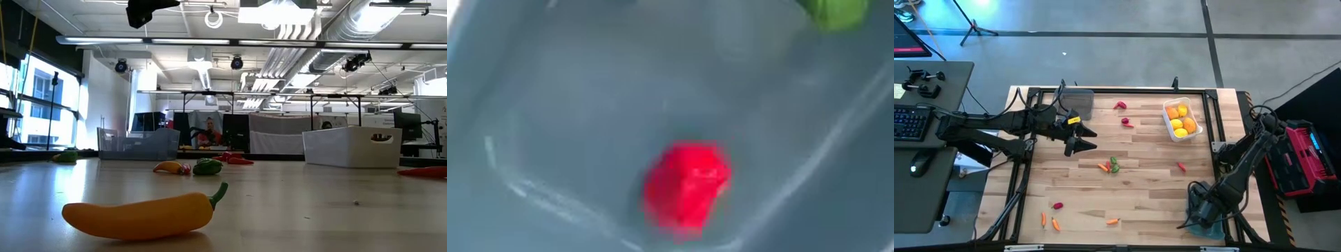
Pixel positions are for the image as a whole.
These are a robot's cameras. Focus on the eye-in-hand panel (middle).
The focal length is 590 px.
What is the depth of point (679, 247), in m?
0.244
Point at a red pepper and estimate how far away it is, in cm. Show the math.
Location: (686, 182)
Opposite edges: (659, 228), (709, 141)
Size in pixels = √((709 - 659)² + (228 - 141)²) = 100 px
Physical size ≈ 3.8 cm
Distance from the camera = focal length · physical size / size in pixels = 590 · 3.8 / 100 = 22.4 cm
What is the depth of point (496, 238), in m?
0.207
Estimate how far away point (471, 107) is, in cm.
18.9
